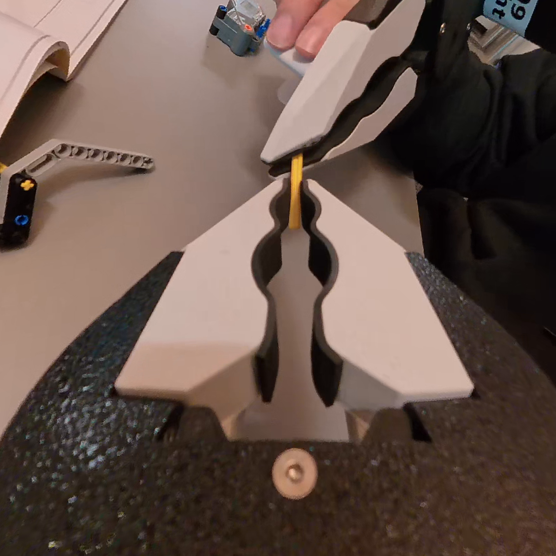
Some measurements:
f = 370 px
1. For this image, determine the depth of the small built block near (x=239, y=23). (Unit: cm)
27.2 cm
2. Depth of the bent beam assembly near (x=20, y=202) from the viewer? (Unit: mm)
164 mm
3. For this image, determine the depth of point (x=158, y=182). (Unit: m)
0.218 m
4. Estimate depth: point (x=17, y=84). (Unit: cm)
16.0 cm
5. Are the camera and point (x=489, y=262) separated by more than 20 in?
Nope
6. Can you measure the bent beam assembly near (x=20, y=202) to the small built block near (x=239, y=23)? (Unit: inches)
8.7 in
